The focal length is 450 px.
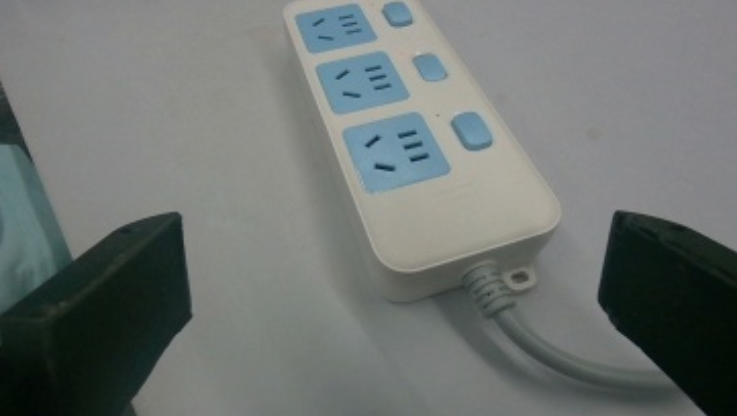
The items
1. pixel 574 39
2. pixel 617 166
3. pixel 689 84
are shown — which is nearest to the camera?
pixel 617 166

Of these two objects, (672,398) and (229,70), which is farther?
(229,70)

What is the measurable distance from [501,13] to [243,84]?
16.1cm

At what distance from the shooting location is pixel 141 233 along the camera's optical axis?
0.080 meters

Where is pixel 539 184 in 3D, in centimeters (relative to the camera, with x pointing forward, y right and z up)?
(16.4, 6.3, 0.9)

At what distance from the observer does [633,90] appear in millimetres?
233

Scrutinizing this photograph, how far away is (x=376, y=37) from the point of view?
0.210m

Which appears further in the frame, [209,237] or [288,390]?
[209,237]

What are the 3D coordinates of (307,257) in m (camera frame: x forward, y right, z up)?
(0.179, -0.025, -0.020)

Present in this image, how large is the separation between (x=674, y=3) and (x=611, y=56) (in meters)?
0.073

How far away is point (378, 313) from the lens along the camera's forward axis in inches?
6.57

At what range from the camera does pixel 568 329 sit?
16.5 centimetres

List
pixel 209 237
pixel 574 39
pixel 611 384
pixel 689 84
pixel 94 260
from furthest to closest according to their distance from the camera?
pixel 574 39
pixel 689 84
pixel 209 237
pixel 611 384
pixel 94 260

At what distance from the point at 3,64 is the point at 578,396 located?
0.331 meters

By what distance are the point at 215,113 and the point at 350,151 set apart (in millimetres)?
92

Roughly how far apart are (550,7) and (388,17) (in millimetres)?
120

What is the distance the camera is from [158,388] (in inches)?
5.95

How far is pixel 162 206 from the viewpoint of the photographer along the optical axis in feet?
0.631

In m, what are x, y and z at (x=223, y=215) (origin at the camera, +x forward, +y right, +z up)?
(0.190, -0.063, -0.003)

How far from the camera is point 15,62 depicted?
0.811 ft

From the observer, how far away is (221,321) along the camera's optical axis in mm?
165

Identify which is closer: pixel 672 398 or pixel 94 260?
pixel 94 260
